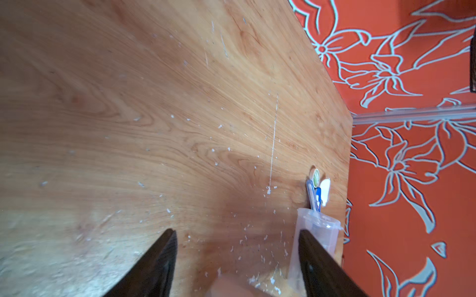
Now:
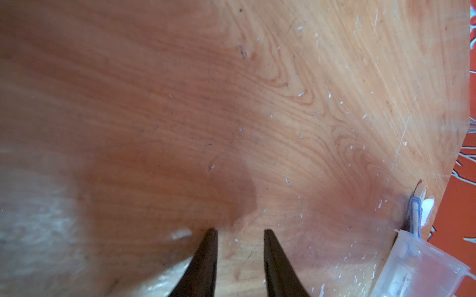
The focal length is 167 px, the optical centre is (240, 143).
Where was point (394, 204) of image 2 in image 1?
[286, 188]
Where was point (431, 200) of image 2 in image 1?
[328, 180]
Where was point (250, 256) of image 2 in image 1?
[110, 251]
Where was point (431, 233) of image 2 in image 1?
[349, 206]
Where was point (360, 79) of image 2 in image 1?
[205, 101]
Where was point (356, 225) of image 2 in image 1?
[245, 211]
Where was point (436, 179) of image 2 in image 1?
[333, 163]
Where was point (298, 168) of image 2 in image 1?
[151, 172]
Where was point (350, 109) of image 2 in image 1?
[200, 123]
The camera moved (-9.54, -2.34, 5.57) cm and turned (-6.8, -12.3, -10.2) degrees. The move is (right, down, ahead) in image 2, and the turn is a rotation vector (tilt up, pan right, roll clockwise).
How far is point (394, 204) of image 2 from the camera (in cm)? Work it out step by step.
Match in image 1: (286, 188)
Lens distortion: small
With the camera's turn undone = (286, 188) rotated by (6.8, 12.3, 10.2) degrees = (318, 181)
Shift in x = 318 − 394 = -76 px
Pixels from centre = 318 − 240 = 78 px
Depth = (focal length × move right − pixels from centre × move ahead) ÷ shift = (167 × (-9.54) − 78 × 5.57) ÷ (-76) = (-1593.18 − 434.46) ÷ (-76) = -2027.64 ÷ (-76) = 26.7 cm
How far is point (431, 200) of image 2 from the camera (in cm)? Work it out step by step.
Match in image 1: (328, 180)
Lens distortion: small
With the camera's turn undone = (328, 180) rotated by (6.8, 12.3, 10.2) degrees = (369, 184)
Shift in x = 369 − 431 = -62 px
Pixels from centre = 369 − 240 = 129 px
Depth = (focal length × move right − pixels from centre × move ahead) ÷ shift = (167 × (-9.54) − 129 × 5.57) ÷ (-62) = (-1593.18 − 718.53) ÷ (-62) = -2311.71 ÷ (-62) = 37.3 cm
